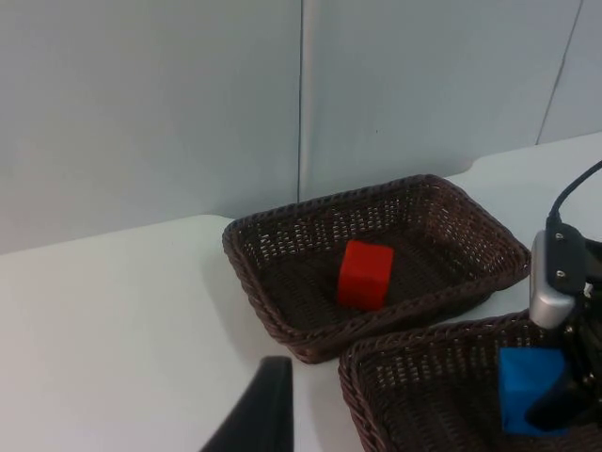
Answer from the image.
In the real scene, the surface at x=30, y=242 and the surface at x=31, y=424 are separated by 24.0 cm, point to point.
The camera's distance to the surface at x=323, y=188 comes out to 78.9 cm.
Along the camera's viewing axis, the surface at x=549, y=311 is 35.8 cm out.
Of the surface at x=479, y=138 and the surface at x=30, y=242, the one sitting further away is the surface at x=479, y=138.
